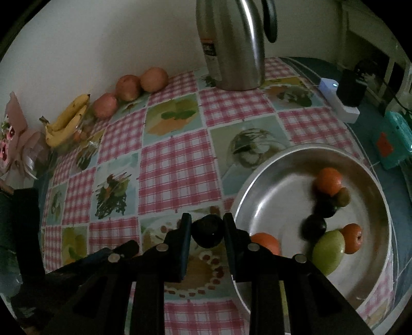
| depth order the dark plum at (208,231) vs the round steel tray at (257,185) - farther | The round steel tray |
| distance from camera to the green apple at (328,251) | 11.1 cm |
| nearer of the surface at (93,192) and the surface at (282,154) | The surface at (282,154) |
